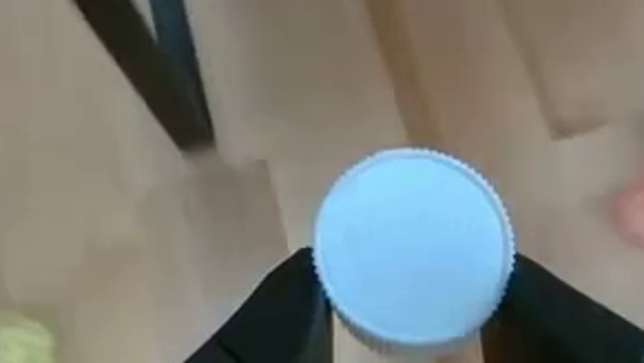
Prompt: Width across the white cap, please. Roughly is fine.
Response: about 0.03 m

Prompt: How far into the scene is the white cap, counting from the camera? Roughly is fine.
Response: about 0.10 m

